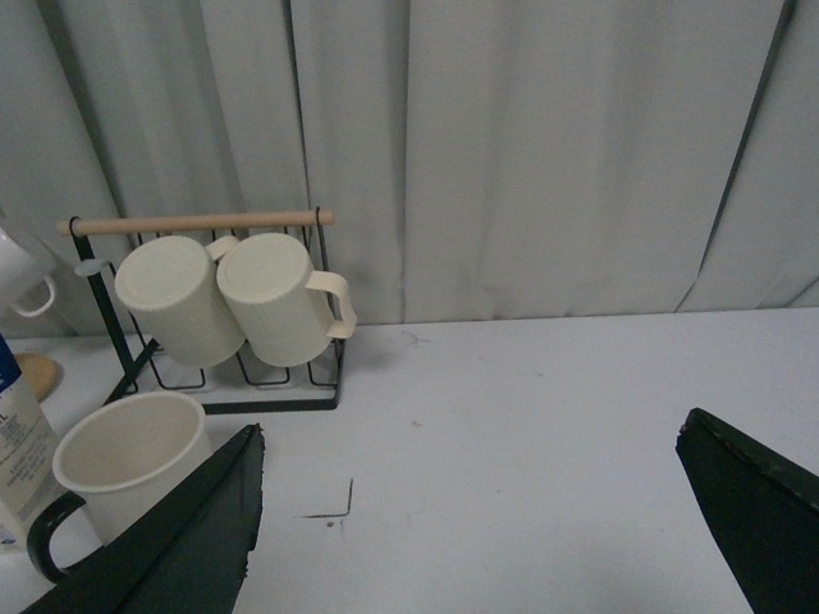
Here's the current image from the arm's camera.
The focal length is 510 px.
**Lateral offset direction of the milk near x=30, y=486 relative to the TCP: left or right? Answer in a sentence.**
Aligning the TCP with the milk near x=30, y=486 requires a shift to the left.

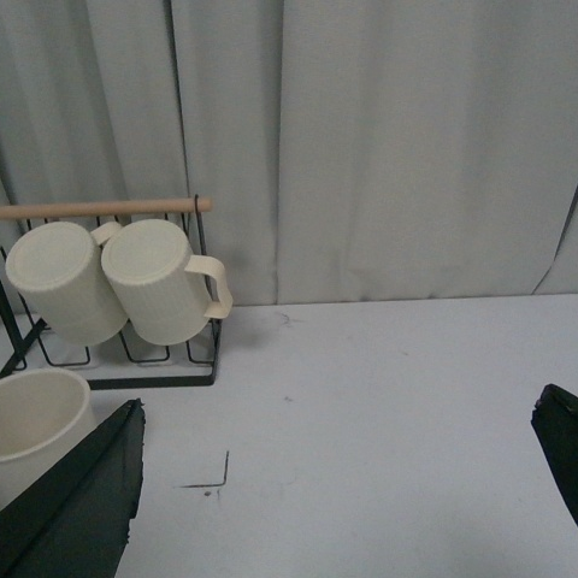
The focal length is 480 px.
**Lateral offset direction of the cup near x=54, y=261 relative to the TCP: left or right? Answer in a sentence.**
Aligning the TCP with the cup near x=54, y=261 requires a shift to the left.

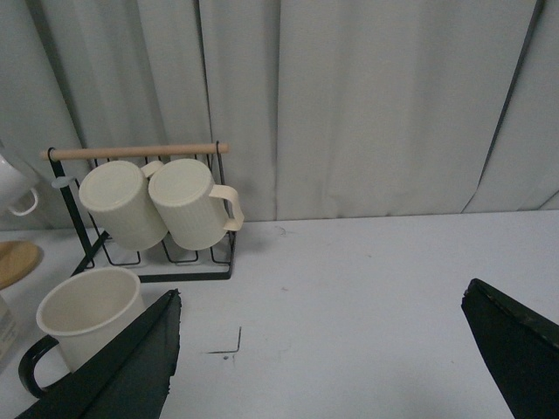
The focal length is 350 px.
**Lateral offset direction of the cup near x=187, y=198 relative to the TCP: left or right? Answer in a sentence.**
Aligning the TCP with the cup near x=187, y=198 requires a shift to the left.

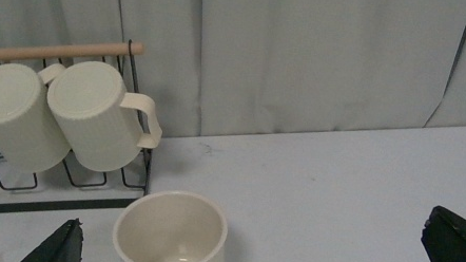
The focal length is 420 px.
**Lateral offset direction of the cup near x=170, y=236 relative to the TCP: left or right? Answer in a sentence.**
Aligning the TCP with the cup near x=170, y=236 requires a shift to the left.

